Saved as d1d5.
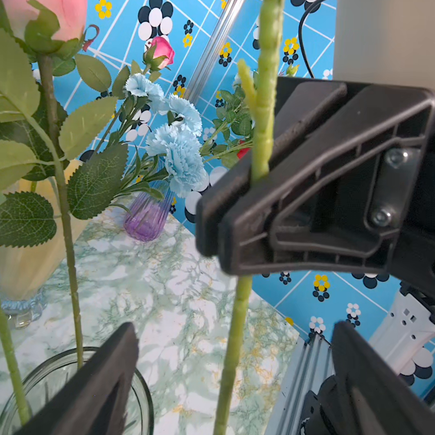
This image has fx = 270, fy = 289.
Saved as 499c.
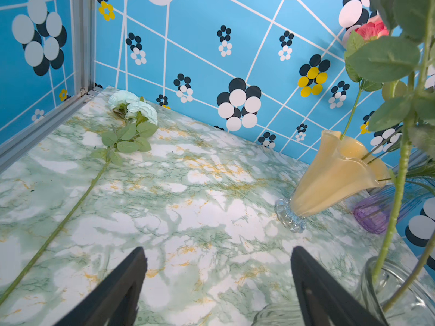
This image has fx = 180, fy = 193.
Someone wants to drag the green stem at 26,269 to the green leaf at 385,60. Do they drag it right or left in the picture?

right

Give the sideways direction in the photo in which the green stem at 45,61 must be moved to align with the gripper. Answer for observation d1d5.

right

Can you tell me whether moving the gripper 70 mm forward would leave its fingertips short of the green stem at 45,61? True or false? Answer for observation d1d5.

True

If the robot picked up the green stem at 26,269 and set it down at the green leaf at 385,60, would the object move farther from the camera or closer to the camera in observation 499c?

closer

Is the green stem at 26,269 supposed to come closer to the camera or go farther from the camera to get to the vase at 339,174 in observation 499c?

farther

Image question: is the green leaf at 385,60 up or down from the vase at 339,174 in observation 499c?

up

